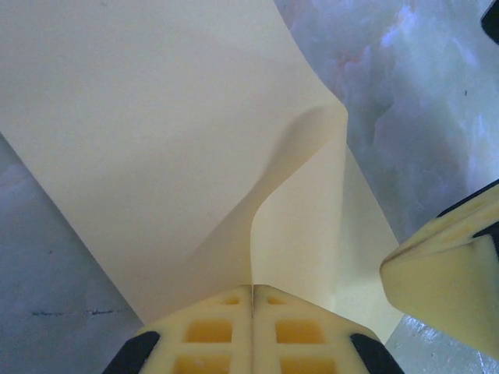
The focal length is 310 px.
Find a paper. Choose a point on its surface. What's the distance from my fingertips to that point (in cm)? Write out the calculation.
Where the fingertips would meet: pixel (253, 282), depth ≈ 9.5 cm
Paper: pixel (160, 117), depth ≈ 9.1 cm
Forward = object depth - fingertip depth = 9.1 - 9.5 = -0.4 cm
Right of the fingertips ≈ -2.8 cm
Down from the fingertips ≈ -5.0 cm
Straight-line distance = sqrt(forward^2 + right^2 + down^2) = sqrt((-0.4)^2 + (-2.8)^2 + (-5.0)^2) = 5.7 cm
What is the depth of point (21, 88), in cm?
7.5
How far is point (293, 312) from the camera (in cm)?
7.3
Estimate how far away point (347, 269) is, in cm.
12.0
